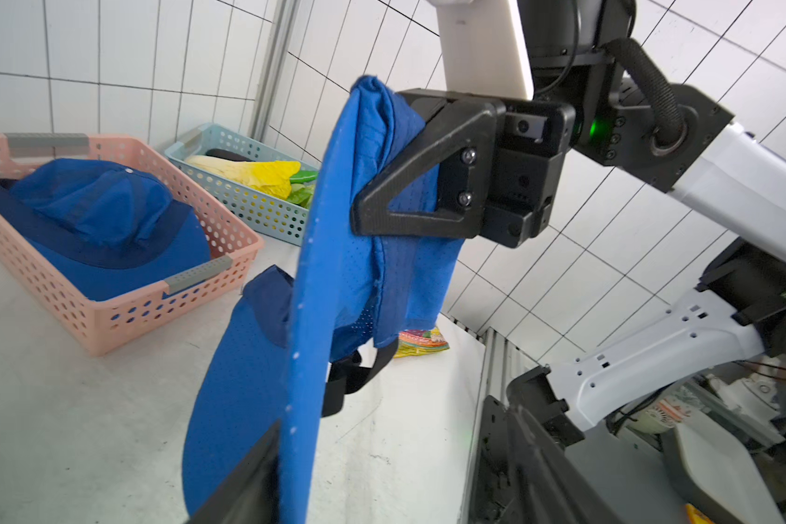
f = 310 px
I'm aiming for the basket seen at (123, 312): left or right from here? From the hand's current position, the basket seen at (123, 312) is to the left.
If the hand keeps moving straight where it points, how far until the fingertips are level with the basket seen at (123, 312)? Only counting the approach direction, the basket seen at (123, 312) is forward of the fingertip plane by 189 mm.
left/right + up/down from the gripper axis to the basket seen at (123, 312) To line the gripper up with the basket seen at (123, 312) in its own frame, it should move 264 mm left and 105 mm down.
